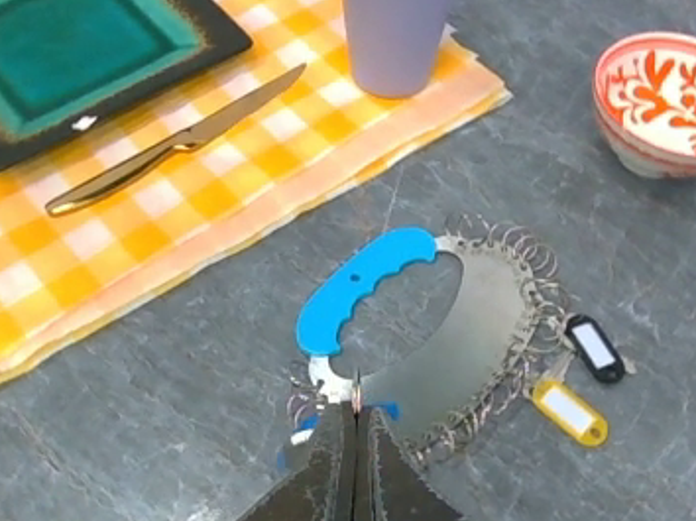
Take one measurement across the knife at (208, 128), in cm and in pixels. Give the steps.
Actual size ≈ 20.3 cm
Opposite edges: (50, 214), (300, 78)
Size in the image = √((300 − 50)² + (214 − 78)²) = 285 px
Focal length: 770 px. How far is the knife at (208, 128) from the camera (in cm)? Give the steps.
Distance from the camera = focal length × actual size ÷ size in the image = 770 × 20.3 ÷ 285 = 54.8 cm
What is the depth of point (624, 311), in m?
0.484
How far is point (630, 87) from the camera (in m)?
0.545
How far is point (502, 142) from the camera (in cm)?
55.0
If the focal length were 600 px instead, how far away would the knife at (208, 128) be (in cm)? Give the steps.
Distance from the camera = focal length × actual size ÷ size in the image = 600 × 20.3 ÷ 285 = 42.7 cm
